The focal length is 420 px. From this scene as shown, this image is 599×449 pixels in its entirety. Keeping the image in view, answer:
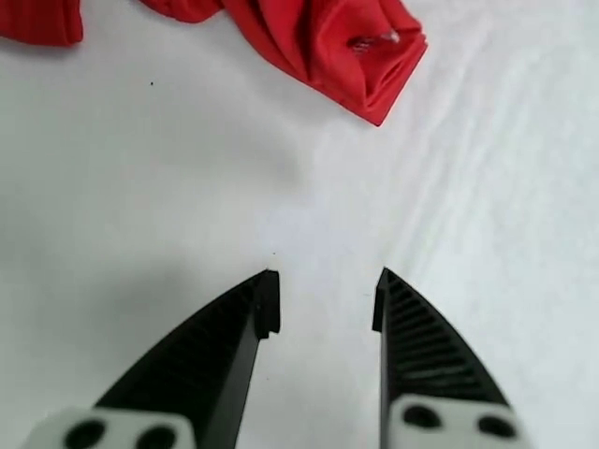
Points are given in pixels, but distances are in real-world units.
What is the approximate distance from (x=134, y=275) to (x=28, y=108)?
3.02 inches

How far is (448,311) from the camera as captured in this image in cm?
17.0

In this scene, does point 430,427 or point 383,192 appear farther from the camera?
point 383,192

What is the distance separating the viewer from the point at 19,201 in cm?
17.5

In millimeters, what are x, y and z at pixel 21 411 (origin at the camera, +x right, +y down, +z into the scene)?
(-135, 89, 204)

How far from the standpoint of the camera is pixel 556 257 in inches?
6.30

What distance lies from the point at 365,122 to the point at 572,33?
0.07 meters

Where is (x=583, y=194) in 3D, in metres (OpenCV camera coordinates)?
(0.103, -0.012, 0.153)

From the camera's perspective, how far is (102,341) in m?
0.19

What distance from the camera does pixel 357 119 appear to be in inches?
6.07

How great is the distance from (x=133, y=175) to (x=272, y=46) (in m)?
0.07

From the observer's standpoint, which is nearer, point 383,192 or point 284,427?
point 383,192

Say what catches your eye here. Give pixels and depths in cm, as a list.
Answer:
- small pale tag (375, 39): 13.0 cm
- red shirt (299, 41): 13.2 cm

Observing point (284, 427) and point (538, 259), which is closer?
point (538, 259)

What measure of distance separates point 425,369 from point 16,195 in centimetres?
17.2

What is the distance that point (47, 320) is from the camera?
189 millimetres

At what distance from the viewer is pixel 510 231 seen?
159 mm

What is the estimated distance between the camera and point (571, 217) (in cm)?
15.6
